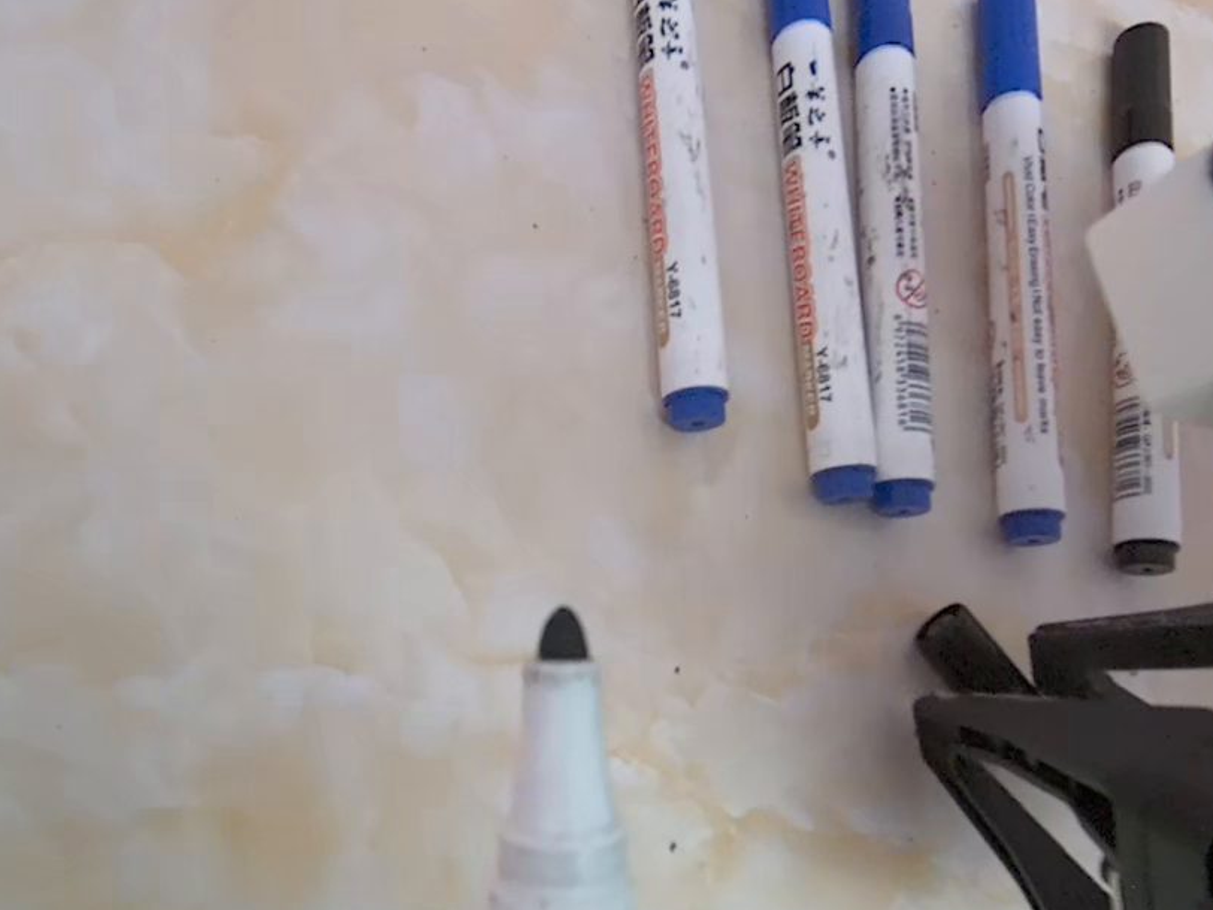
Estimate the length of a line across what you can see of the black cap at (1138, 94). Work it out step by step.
True size ≈ 3.1 cm
Edges: (1136, 24), (1141, 142)
Apparent size = √((1141 − 1136)² + (142 − 24)²) = 118 px
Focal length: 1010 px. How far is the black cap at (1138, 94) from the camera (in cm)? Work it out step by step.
Distance from the camera = focal length × true size / apparent size = 1010 × 3.1 / 118 = 26.5 cm
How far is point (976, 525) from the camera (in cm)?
23.3
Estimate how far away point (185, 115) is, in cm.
19.7
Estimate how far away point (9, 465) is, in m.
0.177
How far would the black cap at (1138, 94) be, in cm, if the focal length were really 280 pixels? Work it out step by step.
Distance from the camera = focal length × true size / apparent size = 280 × 3.1 / 118 = 7.4 cm
